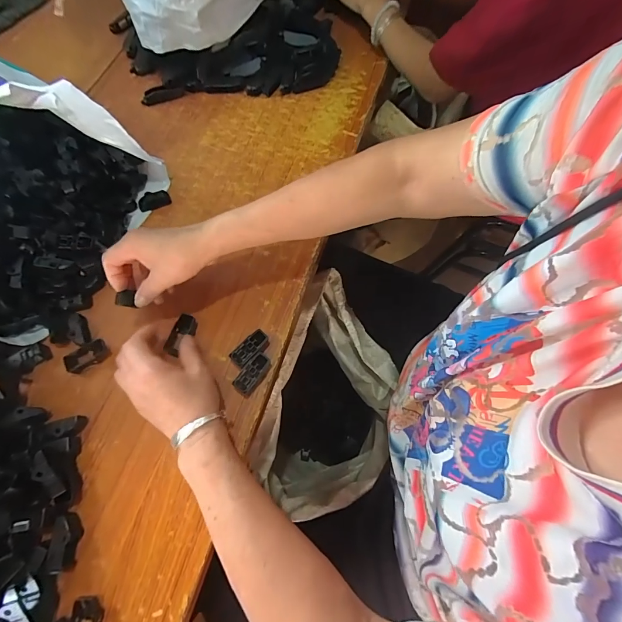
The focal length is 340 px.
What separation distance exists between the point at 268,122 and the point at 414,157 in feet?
1.164

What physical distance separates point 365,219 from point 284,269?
155 mm

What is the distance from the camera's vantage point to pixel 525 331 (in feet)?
0.772

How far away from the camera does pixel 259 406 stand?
0.409 meters

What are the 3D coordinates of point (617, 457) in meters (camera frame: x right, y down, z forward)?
(0.162, 0.077, 0.180)

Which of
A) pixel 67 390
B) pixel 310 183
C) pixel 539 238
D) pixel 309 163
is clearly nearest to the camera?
pixel 539 238

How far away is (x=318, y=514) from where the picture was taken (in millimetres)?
469

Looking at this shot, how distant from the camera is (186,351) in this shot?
0.387 metres

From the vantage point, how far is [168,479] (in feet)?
1.245

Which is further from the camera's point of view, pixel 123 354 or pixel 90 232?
pixel 90 232

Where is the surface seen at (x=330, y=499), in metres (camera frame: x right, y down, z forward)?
(0.027, 0.269, 0.486)

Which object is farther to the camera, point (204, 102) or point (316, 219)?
point (204, 102)

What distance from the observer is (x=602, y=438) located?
19.0cm

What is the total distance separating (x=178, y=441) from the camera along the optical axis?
0.334 m

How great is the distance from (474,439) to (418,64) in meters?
0.600

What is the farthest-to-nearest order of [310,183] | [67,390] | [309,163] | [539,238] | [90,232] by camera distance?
[309,163], [90,232], [67,390], [310,183], [539,238]

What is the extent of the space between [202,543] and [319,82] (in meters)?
0.714

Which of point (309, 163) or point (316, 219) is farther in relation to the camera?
point (309, 163)

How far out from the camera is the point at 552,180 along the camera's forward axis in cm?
22.9

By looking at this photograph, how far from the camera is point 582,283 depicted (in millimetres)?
219

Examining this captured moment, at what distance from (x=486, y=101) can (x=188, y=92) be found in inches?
19.86

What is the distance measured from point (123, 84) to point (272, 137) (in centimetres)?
31.5

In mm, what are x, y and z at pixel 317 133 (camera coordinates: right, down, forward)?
(10, -298, 571)
